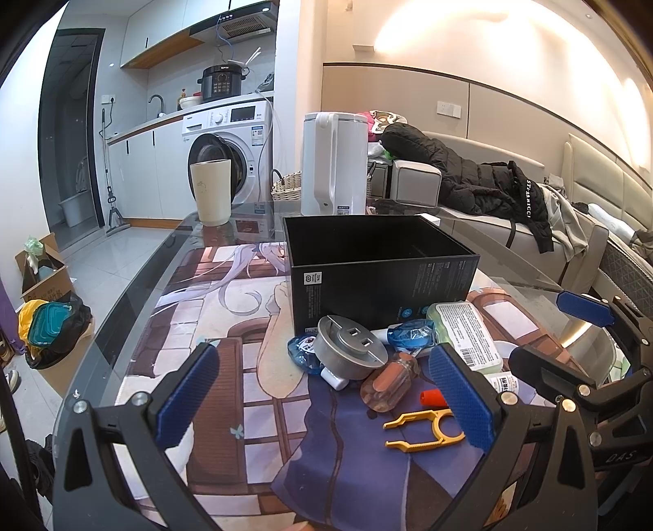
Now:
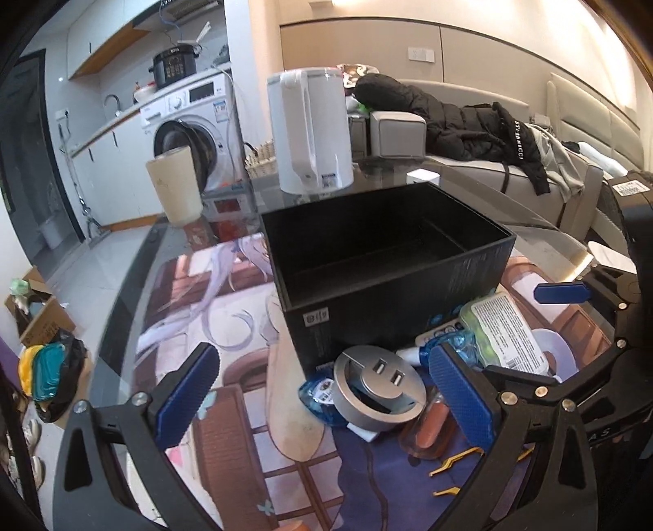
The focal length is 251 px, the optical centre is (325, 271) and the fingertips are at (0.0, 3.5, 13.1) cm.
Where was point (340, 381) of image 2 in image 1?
[322, 332]
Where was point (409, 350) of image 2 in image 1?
[380, 330]
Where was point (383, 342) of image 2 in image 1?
[360, 320]
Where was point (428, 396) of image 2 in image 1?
[389, 359]
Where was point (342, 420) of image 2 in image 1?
[318, 368]
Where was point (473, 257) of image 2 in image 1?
[437, 263]
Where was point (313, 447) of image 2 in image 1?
[290, 388]
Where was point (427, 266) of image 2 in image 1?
[398, 260]
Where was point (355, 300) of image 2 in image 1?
[343, 275]
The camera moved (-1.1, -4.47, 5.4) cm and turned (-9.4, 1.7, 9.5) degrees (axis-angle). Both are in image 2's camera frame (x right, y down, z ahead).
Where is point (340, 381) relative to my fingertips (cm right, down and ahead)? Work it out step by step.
Match in image 1: (322, 332)
Lens distortion: too large to triangulate
Depth ≈ 12.0 cm
Right of the camera ≈ 0.8 cm
Down from the camera ≈ 5.7 cm
From the fingertips = (right, down, depth) − fingertips = (0.8, 5.7, 12.0) − (0.0, 3.5, 13.1) = (0.8, 2.2, -1.1) cm
Between the fingers? no
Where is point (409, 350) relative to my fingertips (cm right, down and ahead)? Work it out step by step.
Match in image 1: (380, 330)
Lens distortion: small
Corrected for the turn = (380, 330) rotated by (9.4, -1.7, -9.5) degrees = (377, 279)
Disparity in y = 279 − 350 = -71 px
Pixels from centre = 279 − 271 = 8 px
Depth = (focal length × move down − pixels from centre × move ahead) / disparity = (251 × (-4.47) − 8 × 5.4) / (-71) = (-1121.97 − 43.2) / (-71) = -1165.17 / (-71) = 16.4 cm
Right of the camera ≈ 5.9 cm
Down from the camera ≈ 5.5 cm
From the fingertips = (right, down, depth) − fingertips = (5.9, 5.5, 16.4) − (0.0, 3.5, 13.1) = (5.9, 2.0, 3.3) cm
Between the fingers? no
